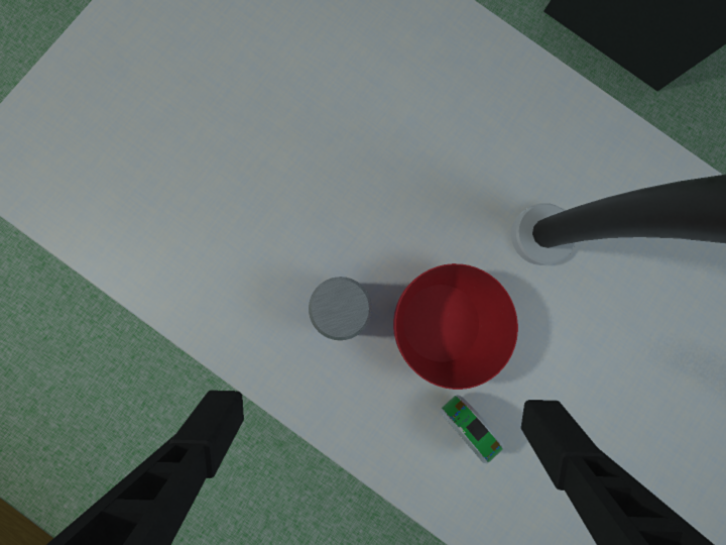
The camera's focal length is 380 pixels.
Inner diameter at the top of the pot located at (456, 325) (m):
0.152
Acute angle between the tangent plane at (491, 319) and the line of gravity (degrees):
23
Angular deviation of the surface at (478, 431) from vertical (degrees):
77
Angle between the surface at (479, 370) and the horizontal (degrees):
79
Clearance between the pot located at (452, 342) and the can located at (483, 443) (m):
0.019
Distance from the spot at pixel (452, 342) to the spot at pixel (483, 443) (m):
0.140
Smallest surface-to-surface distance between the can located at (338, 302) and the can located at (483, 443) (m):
0.151
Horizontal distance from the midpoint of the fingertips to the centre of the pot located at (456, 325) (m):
0.127
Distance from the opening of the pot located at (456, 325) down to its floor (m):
0.077
